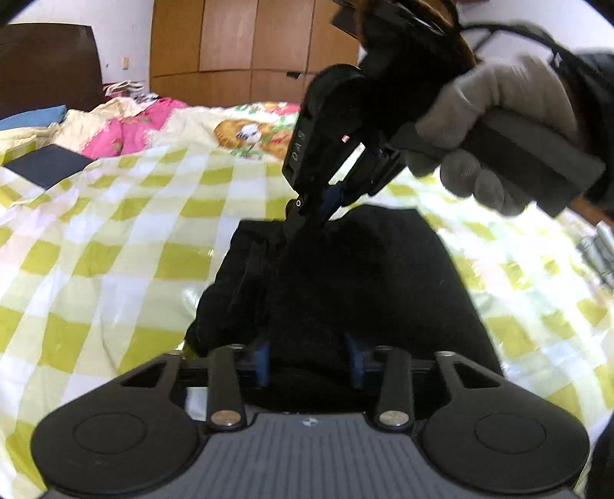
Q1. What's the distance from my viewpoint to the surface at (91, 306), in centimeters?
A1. about 21.1 centimeters

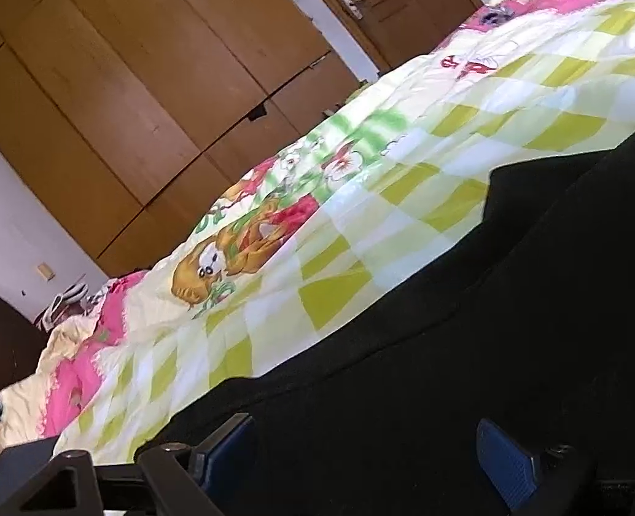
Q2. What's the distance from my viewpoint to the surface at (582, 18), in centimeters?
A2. about 53.3 centimeters

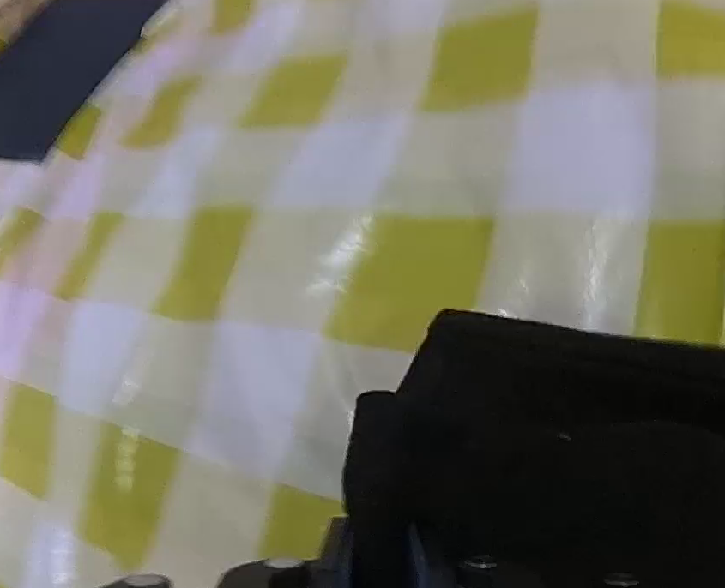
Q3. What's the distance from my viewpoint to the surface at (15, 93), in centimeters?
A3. about 50.7 centimeters

